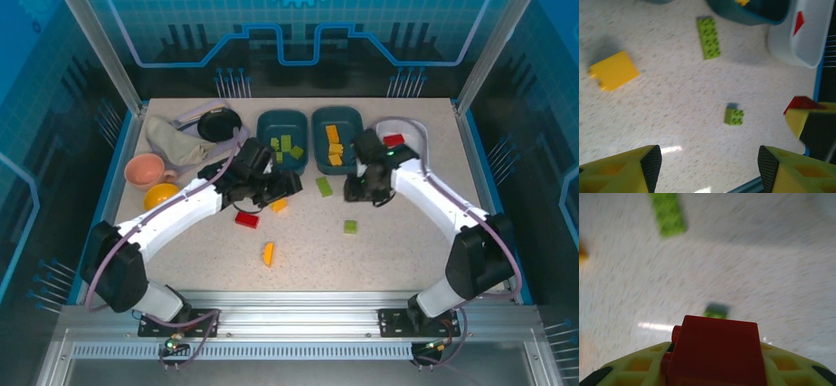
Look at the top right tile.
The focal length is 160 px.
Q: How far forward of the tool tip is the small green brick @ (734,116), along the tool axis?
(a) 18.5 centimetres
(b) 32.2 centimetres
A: (a)
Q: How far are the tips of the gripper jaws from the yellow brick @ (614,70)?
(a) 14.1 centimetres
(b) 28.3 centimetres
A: (a)
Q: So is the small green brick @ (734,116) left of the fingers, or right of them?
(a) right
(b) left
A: (a)
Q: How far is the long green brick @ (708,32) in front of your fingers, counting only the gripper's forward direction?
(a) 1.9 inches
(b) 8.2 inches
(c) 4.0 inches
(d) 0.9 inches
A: (b)
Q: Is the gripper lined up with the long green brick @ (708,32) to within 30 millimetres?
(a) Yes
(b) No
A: (b)
